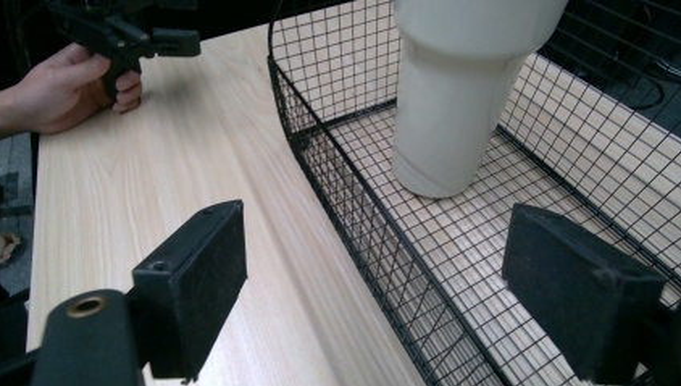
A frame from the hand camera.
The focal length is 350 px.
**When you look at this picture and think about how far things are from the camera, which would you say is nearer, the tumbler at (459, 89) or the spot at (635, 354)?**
The spot at (635, 354)

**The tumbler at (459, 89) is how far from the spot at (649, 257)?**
About 21.4 centimetres

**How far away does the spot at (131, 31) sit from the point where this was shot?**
About 31.4 centimetres

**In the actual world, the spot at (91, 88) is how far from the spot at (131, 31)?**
About 12.6 centimetres

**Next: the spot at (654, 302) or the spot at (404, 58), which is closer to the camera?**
The spot at (654, 302)

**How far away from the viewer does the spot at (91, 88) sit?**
About 39.3 centimetres

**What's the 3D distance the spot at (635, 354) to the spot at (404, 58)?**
About 21.2 centimetres

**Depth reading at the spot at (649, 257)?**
About 27.7 centimetres

